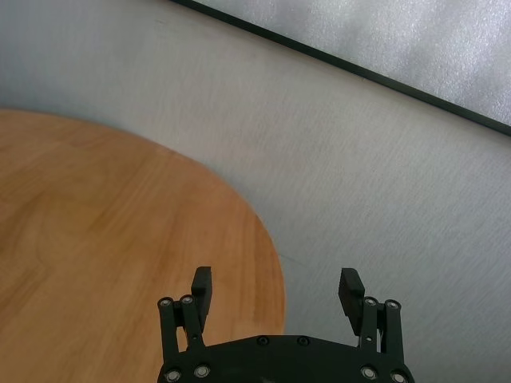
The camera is 10.0 inches above the tabletop.
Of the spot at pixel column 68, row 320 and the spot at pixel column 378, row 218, the spot at pixel column 378, row 218 is higher.
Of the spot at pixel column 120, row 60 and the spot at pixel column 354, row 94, the spot at pixel column 120, row 60 is lower.
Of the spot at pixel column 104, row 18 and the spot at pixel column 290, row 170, the spot at pixel column 104, row 18 is higher.
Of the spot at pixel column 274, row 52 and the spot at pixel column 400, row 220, the spot at pixel column 274, row 52 is higher.
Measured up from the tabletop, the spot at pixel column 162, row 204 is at 0.0 inches.
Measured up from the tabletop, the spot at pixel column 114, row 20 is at 7.0 inches.
